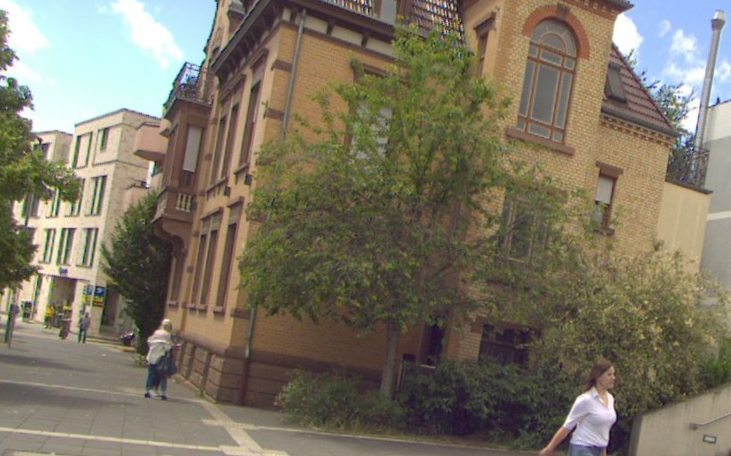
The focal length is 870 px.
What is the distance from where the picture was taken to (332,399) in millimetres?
16622

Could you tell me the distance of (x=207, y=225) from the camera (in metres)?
26.8

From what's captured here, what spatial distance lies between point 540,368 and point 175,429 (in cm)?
998

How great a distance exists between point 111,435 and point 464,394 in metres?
6.87

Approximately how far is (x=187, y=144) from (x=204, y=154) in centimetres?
61

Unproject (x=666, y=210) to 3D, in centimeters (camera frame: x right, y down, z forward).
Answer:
(906, -55, 2575)

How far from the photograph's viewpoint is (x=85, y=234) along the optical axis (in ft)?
208

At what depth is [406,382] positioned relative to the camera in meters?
18.5

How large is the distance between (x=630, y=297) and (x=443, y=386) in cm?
458

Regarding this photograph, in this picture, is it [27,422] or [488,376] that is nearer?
[27,422]

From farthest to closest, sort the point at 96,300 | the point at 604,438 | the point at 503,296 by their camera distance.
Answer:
the point at 96,300 → the point at 503,296 → the point at 604,438

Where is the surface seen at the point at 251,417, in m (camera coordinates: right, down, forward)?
(-2.31, 3.72, 17.95)

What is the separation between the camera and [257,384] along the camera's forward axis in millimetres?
20247

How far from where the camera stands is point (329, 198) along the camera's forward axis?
1793 centimetres

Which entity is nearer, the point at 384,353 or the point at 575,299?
the point at 575,299

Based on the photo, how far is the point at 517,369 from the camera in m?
17.9

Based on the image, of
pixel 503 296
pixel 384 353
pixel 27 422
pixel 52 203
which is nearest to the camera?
pixel 27 422

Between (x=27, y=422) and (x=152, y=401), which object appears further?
(x=152, y=401)

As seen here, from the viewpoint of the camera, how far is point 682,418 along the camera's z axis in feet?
56.6

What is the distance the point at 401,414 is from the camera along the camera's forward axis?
16310 millimetres

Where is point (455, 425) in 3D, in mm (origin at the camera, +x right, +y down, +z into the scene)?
(1862, 3926, 17790)

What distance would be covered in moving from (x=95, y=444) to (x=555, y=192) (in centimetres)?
1057

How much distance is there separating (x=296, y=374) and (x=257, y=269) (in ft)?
7.79
